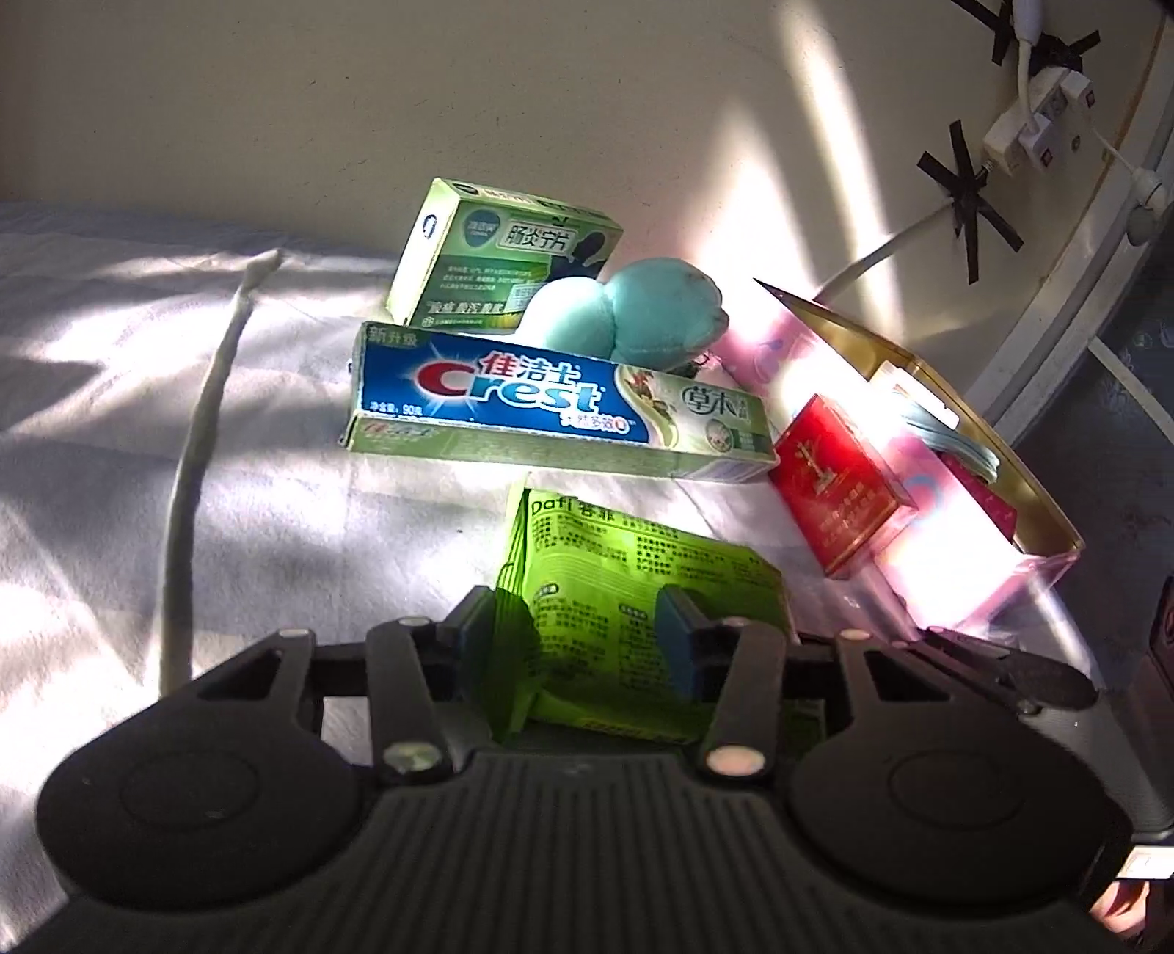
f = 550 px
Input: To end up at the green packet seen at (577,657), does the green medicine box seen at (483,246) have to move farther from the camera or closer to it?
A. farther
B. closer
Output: B
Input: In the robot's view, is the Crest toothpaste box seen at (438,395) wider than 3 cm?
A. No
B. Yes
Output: B
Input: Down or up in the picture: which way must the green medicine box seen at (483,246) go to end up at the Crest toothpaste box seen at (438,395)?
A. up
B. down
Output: B
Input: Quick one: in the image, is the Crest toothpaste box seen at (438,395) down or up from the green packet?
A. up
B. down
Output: A
